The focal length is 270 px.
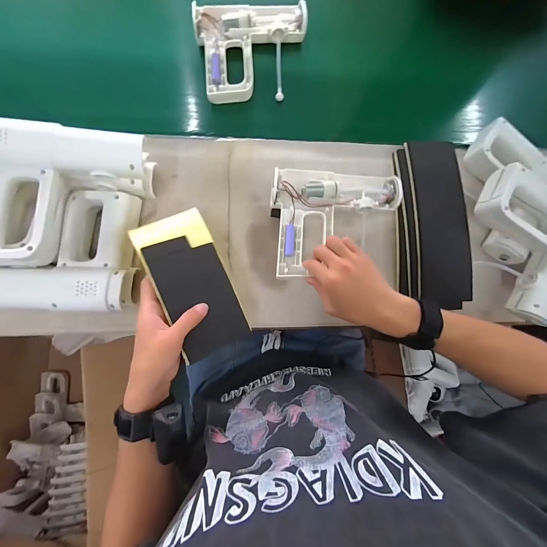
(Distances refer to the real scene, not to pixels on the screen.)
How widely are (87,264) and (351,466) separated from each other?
16.97 inches

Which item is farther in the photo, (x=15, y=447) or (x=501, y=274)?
(x=15, y=447)

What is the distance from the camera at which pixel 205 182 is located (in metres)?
0.476

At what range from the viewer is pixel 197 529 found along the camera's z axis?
0.212 metres

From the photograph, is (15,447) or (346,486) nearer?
(346,486)

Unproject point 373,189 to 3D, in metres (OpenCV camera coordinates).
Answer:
(0.169, -0.142, 0.450)

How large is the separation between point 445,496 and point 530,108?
1.520 meters

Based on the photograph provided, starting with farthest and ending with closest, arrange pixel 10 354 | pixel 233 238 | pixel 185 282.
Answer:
pixel 10 354, pixel 233 238, pixel 185 282

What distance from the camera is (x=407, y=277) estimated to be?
1.539 feet

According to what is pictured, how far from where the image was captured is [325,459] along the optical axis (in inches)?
10.71

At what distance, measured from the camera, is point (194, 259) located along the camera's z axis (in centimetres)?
42.3

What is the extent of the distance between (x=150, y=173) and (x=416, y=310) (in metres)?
0.445

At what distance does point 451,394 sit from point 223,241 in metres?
1.185

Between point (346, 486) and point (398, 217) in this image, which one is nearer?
point (346, 486)

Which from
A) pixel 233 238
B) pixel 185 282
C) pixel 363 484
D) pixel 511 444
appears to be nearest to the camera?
pixel 363 484

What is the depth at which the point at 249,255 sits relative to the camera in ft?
1.523

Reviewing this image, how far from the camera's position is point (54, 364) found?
105.2 centimetres

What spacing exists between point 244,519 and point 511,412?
0.309 metres

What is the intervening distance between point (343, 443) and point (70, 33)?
1.171 m

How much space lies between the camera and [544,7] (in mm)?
635

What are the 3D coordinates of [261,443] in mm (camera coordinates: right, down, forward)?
(-14, 205, 321)

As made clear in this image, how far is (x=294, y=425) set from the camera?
339mm

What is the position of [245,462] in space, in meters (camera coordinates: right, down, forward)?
(-0.031, 0.205, 0.287)
